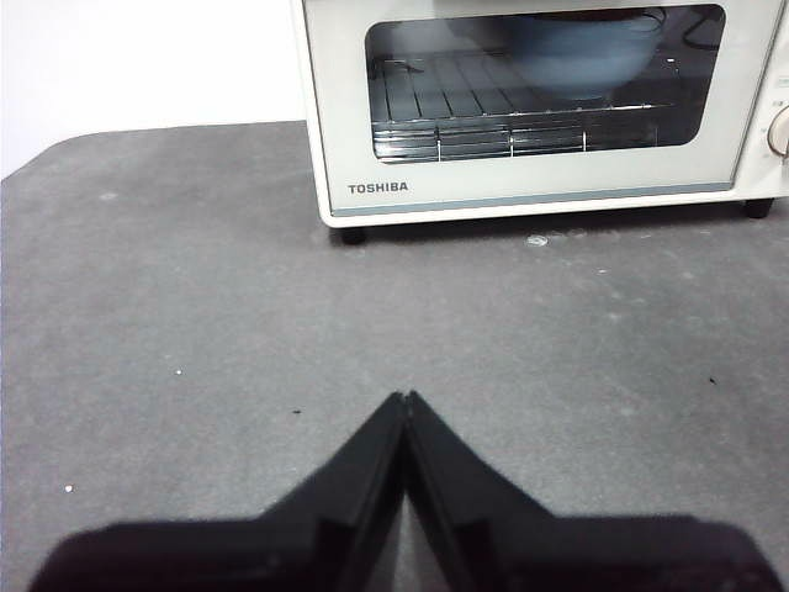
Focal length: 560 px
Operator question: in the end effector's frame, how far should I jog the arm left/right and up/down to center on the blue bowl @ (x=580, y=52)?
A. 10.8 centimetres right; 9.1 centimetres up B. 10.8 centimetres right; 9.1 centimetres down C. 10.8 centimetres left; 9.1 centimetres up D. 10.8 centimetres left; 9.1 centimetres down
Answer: A. 10.8 centimetres right; 9.1 centimetres up
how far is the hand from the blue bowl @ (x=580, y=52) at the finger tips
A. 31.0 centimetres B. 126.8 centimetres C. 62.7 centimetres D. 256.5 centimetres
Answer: A. 31.0 centimetres
